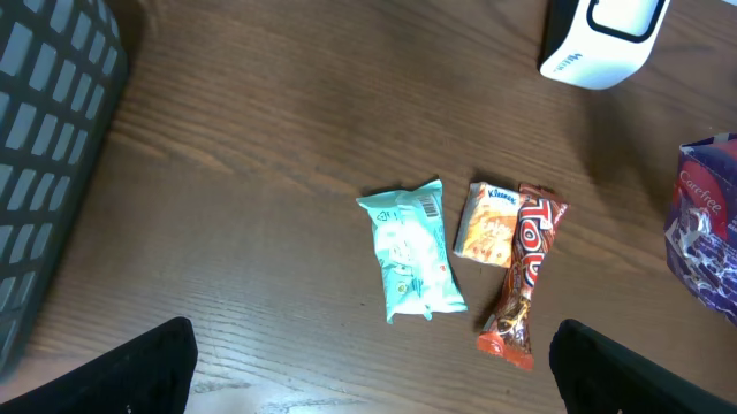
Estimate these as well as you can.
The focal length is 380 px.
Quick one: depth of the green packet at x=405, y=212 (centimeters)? 34.0 centimetres
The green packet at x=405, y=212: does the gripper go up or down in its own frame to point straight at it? down
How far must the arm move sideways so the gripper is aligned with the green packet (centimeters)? 3.1 centimetres right
